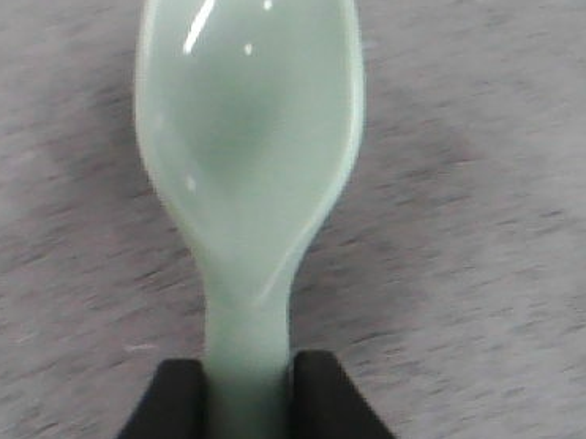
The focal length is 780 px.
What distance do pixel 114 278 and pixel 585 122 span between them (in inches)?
6.84

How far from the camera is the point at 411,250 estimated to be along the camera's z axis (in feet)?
0.900

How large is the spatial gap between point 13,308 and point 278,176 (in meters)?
0.161

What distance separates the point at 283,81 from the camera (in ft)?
0.430

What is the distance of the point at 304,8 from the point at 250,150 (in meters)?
0.028

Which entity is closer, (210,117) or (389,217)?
(210,117)

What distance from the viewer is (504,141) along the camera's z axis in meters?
0.283

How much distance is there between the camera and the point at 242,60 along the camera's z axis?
130mm

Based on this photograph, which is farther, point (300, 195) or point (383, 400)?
point (383, 400)

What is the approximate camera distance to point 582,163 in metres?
0.284

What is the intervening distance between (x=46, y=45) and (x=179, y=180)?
0.562ft

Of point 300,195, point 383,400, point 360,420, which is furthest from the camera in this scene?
point 383,400

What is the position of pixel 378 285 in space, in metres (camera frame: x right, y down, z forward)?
(0.029, 0.023, 0.272)

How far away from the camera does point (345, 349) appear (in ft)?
0.876

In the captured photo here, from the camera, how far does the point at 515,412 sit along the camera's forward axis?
0.881 ft

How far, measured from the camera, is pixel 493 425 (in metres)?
0.267

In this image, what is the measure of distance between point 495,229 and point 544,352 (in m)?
0.044

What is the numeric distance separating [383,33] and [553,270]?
0.102 m

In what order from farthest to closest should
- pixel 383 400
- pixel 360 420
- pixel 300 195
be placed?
pixel 383 400, pixel 300 195, pixel 360 420

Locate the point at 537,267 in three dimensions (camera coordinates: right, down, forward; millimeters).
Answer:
(84, 17, 277)

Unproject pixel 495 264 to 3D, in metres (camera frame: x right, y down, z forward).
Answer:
(0.069, 0.015, 0.276)

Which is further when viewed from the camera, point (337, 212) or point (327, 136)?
point (337, 212)

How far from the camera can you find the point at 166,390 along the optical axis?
0.103 m
